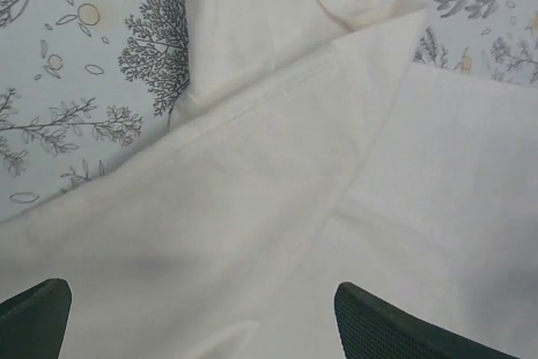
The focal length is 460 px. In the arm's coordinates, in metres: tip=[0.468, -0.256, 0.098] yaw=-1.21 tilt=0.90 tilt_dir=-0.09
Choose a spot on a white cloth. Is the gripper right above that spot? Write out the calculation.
White cloth: pixel (451, 217)
Going straight down, the gripper lands at: (124, 260)
Offset right in the image ≈ 0.241 m
Offset up in the image ≈ 0.016 m
Image right, in the arm's axes = (cos(yaw), sin(yaw)) = (cos(-1.21), sin(-1.21)) = (0.353, -0.936)
Image up, in the arm's axes = (-sin(yaw), cos(yaw)) = (0.936, 0.353)
Move = offset right × image right + offset up × image up = 0.241 × (0.353, -0.936) + 0.016 × (0.936, 0.353) = (0.100, -0.220) m
Goal = tip + move = (0.468, -0.256) + (0.100, -0.220) = (0.568, -0.476) m
Length of the move = √(0.100² + (-0.220)²) = 0.242 m
Lined up (within 0.02 m)? 0.242 ≥ 0.02, so no
